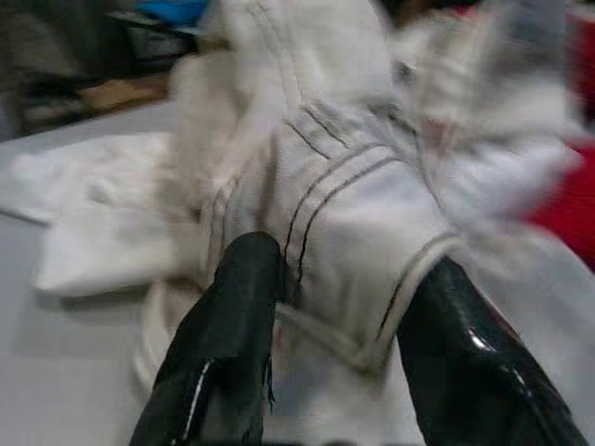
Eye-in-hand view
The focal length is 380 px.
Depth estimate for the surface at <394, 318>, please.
That's 0.072 meters.

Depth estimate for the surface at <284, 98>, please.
That's 0.165 meters.

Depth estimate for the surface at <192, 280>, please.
That's 0.234 meters.

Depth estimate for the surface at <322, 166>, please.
That's 0.095 meters.

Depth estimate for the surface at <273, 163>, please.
That's 0.107 meters.

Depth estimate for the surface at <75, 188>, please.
That's 0.346 meters.

